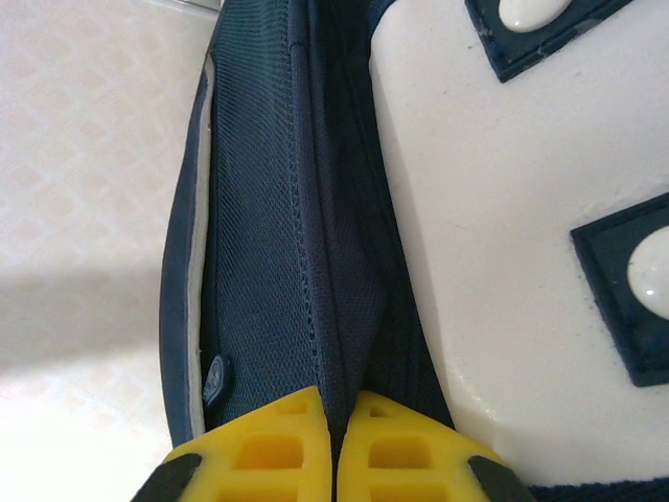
Question: Determine whether point x=405, y=150 is positioned farther from the camera than point x=188, y=482.
A. No B. Yes
Answer: B

Question: How far does point x=143, y=337 lie from the point of view of this shot?
A. 22.8 cm B. 95.9 cm C. 36.8 cm D. 59.4 cm
Answer: D

Question: How far is point x=297, y=432 away from point x=461, y=296?
A. 5.6 cm B. 3.9 cm
Answer: B

Question: what depth is point x=461, y=296 at
A. 3.8 cm B. 7.9 cm
Answer: B

Question: Point x=297, y=432 and point x=147, y=22: which one is nearer to the camera?
A. point x=147, y=22 B. point x=297, y=432
Answer: B

Question: distance from point x=143, y=337 to point x=147, y=22?
A. 84.2 cm B. 299.2 cm C. 44.7 cm D. 158.8 cm
Answer: C

